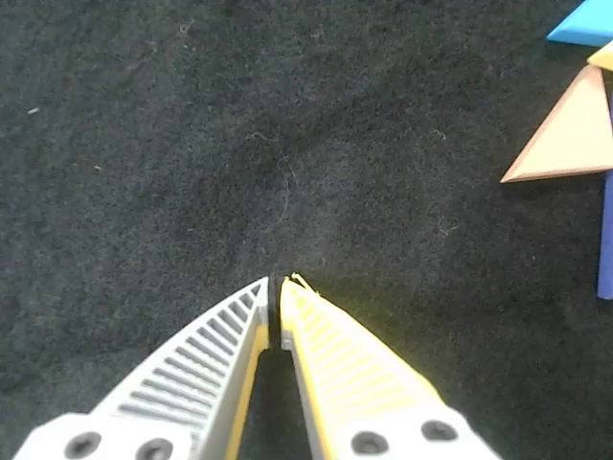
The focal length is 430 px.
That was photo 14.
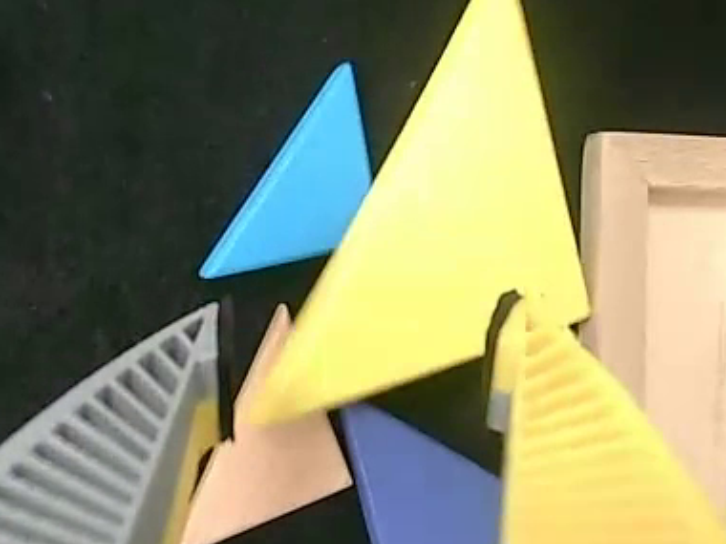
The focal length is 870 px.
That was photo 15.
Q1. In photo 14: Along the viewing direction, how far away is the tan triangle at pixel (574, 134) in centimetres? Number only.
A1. 13.0

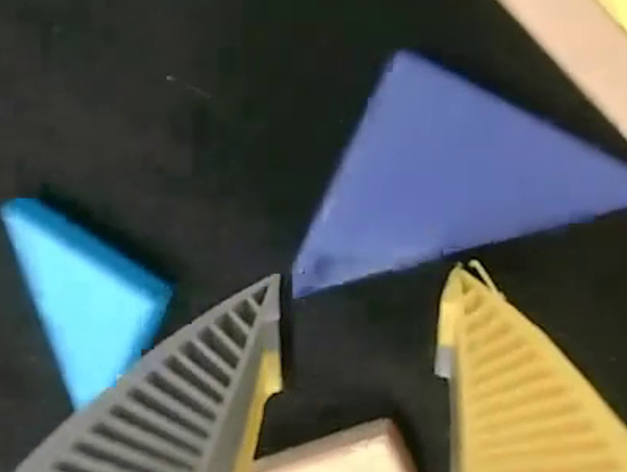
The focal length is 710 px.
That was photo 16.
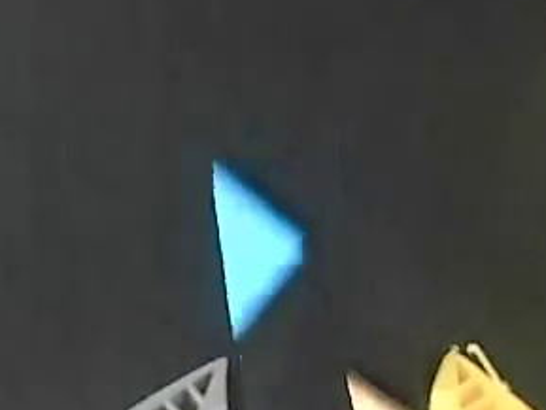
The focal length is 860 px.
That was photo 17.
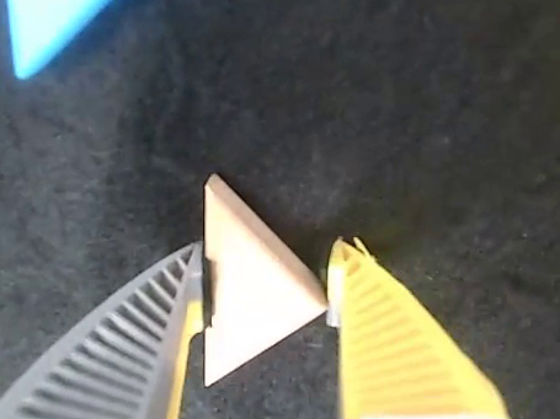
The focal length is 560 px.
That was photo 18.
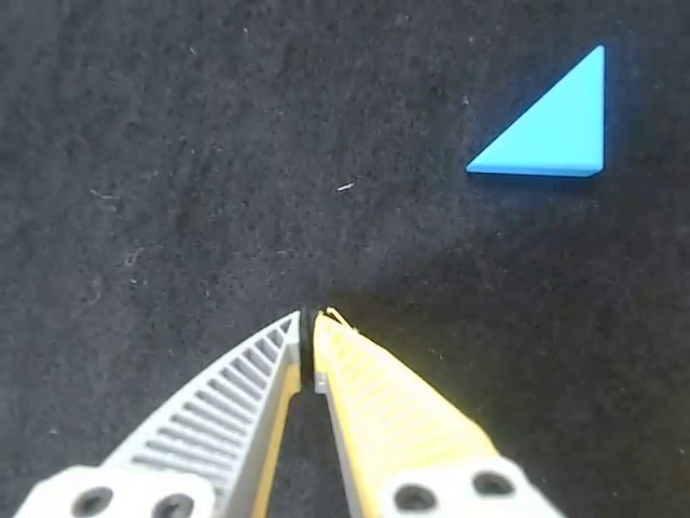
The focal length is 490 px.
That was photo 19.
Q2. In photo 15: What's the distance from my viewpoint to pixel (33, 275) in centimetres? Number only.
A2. 15.2

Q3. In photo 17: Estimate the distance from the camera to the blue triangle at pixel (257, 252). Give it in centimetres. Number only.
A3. 24.0

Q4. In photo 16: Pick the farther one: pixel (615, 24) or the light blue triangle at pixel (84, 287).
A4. light blue triangle at pixel (84, 287)

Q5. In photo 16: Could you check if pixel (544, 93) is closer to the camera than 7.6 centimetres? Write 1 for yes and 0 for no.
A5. 0

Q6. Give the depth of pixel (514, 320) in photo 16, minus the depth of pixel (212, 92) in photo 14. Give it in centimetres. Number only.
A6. -2.8

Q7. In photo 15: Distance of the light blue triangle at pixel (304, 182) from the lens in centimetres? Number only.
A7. 15.8

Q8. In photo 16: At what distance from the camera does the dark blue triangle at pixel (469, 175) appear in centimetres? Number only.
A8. 12.2

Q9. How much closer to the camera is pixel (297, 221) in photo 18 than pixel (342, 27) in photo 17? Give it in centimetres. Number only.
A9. 12.4

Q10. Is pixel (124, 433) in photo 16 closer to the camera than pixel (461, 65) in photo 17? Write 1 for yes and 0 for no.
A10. 1

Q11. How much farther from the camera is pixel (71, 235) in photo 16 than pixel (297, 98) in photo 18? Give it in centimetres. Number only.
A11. 3.7

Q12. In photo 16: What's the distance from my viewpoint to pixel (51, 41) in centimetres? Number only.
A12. 13.1

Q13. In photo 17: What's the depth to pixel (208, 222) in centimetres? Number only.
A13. 25.1

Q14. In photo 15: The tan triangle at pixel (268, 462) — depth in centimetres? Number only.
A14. 16.1

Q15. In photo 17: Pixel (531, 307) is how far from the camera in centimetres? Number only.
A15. 23.8

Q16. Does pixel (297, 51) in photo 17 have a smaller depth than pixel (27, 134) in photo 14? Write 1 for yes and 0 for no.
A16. 0

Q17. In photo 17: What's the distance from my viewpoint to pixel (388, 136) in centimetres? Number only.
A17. 23.8

